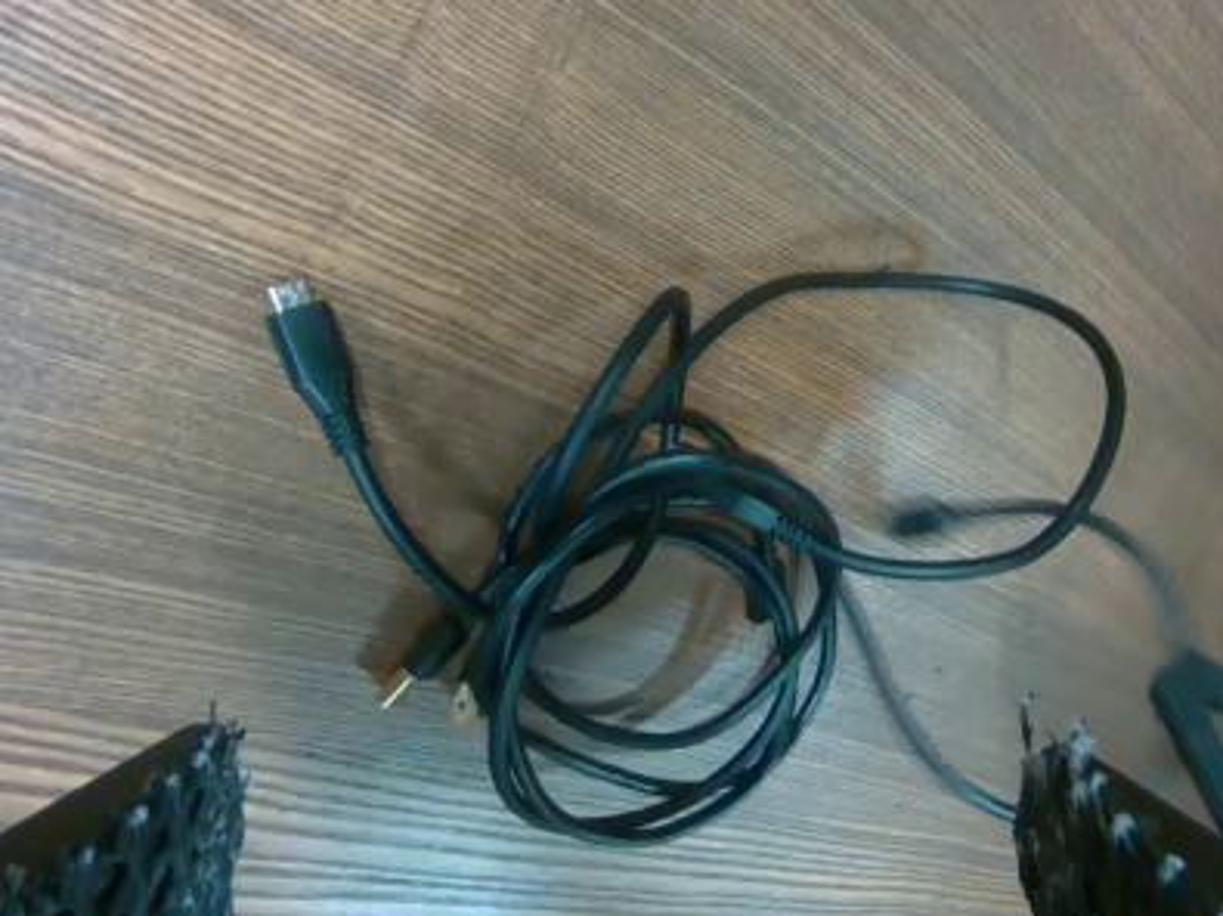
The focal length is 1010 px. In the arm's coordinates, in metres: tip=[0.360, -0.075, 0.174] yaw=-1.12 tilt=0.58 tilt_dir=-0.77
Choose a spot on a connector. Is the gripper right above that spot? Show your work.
Connector: pixel (304, 323)
Going straight down, the gripper lands at: (250, 393)
Gap right in the image: about 0.014 m
Gap up in the image: about 0.017 m
Image right, in the arm's axes = (cos(yaw), sin(yaw)) = (cos(-1.12), sin(-1.12)) = (0.436, -0.900)
Image up, in the arm's axes = (-sin(yaw), cos(yaw)) = (0.900, 0.436)
Move = gap right * image right + gap up * image up = 0.014 * (0.436, -0.900) + 0.017 * (0.900, 0.436) = (0.021, -0.005) m
Target = tip + move = (0.360, -0.075) + (0.021, -0.005) = (0.381, -0.080) m
Length of the move = sqrt(0.021^2 + (-0.005)^2) = 0.022 m
Lined up (within 0.02 m)? 0.022 >= 0.02, so no
